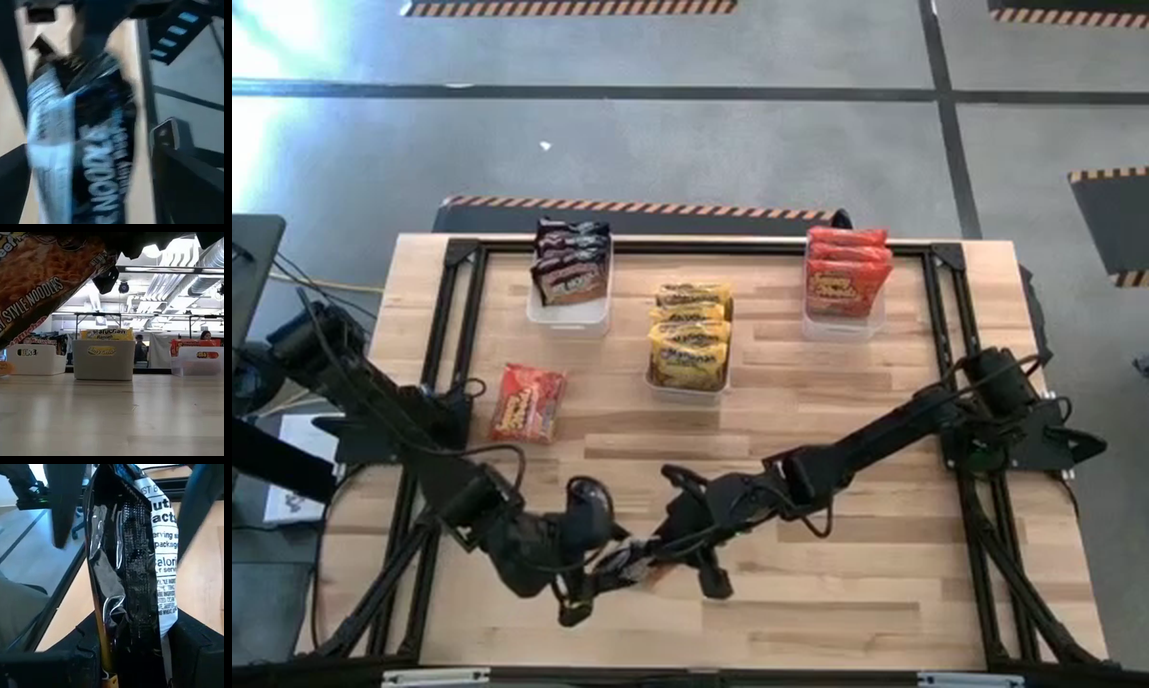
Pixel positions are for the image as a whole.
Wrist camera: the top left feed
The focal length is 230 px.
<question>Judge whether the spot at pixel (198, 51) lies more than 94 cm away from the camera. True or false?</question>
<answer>True</answer>
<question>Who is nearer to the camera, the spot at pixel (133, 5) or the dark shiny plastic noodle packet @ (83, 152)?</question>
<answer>Should be the dark shiny plastic noodle packet @ (83, 152).</answer>
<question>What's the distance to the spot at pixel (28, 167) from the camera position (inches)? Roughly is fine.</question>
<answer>Around 4 in.</answer>
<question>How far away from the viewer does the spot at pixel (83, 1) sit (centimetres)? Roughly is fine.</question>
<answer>12 cm, roughly.</answer>
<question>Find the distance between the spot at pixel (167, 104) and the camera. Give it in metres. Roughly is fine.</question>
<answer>The camera is 1.74 m from the spot at pixel (167, 104).</answer>
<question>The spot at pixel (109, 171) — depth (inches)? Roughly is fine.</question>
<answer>Somewhere near 3 in.</answer>
